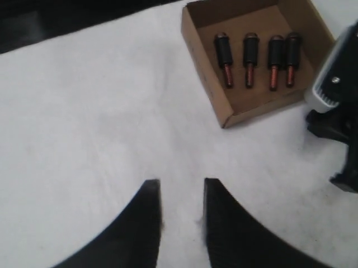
Input: Camera-to-cardboard box at pixel (204,73) range?
Output: 32.2 centimetres
Input: Quick one: how much further out is point (271,29) than point (100,44)?
Output: 5.0 centimetres
Input: distance camera point (214,160)
Output: 32.1 centimetres
Input: what depth is the white cloth at pixel (84,123) at
Output: 30.8 centimetres
Input: How far do you reckon the white cloth at pixel (84,123) is from the cardboard box at pixel (204,73)?
Output: 14.7 centimetres
Input: Where along the depth axis is point (329,46), counting from the camera?
Output: 33.6 centimetres
